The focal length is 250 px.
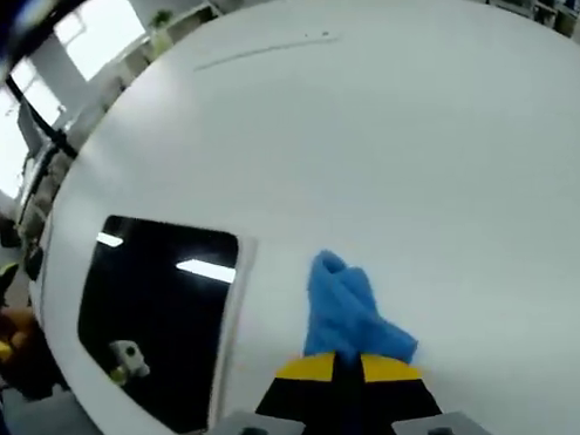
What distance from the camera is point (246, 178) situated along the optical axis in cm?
20.1

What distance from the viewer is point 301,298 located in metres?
0.141

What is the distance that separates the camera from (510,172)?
0.134 metres

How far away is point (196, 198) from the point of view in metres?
0.211

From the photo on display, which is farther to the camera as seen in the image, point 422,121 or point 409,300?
point 422,121

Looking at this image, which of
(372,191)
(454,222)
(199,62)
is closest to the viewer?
(454,222)

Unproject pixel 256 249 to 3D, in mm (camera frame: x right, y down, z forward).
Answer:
(-23, 21, 166)

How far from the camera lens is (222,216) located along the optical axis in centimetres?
19.0

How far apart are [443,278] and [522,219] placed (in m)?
0.080

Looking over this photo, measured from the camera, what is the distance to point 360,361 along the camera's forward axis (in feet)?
0.298

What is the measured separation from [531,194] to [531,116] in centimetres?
12.0

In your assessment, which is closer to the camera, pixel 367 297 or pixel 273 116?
pixel 367 297

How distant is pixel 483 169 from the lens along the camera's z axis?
0.143 meters

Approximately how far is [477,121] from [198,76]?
1.431ft

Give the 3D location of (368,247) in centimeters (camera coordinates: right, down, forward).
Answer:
(4.7, 1.8, 14.3)

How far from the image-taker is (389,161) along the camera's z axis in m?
0.169

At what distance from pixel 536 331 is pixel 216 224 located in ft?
0.787

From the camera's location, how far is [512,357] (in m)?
0.081

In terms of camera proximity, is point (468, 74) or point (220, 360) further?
point (468, 74)

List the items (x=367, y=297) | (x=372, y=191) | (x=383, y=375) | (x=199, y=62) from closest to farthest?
1. (x=383, y=375)
2. (x=367, y=297)
3. (x=372, y=191)
4. (x=199, y=62)

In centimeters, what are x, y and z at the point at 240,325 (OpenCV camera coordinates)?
(-3.3, 6.7, 14.5)

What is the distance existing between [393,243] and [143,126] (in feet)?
1.409

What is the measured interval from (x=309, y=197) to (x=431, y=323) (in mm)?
114
